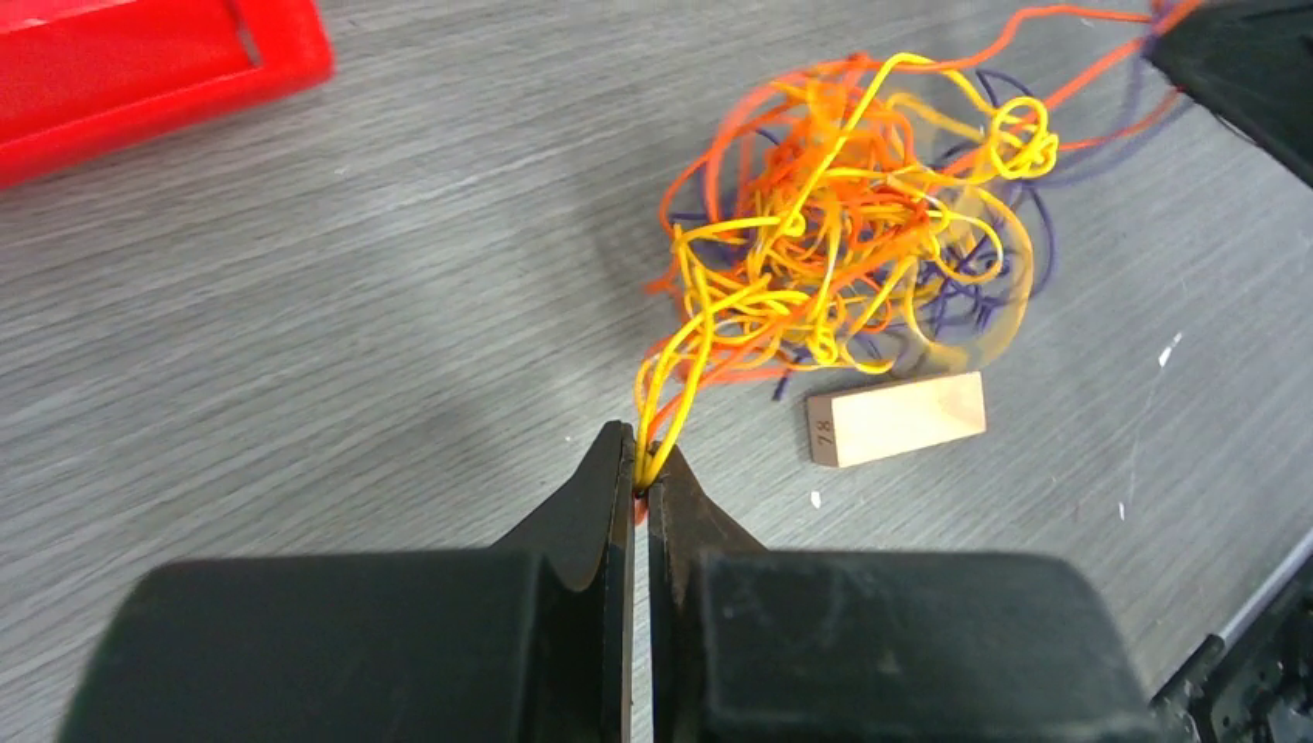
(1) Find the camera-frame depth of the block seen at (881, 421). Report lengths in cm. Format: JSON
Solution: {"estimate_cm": 23.7}
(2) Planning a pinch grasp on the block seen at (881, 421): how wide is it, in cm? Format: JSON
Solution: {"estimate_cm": 2.5}
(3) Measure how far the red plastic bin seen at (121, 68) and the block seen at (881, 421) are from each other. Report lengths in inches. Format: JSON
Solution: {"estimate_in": 8.9}
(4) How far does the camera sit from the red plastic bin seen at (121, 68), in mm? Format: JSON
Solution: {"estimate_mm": 126}
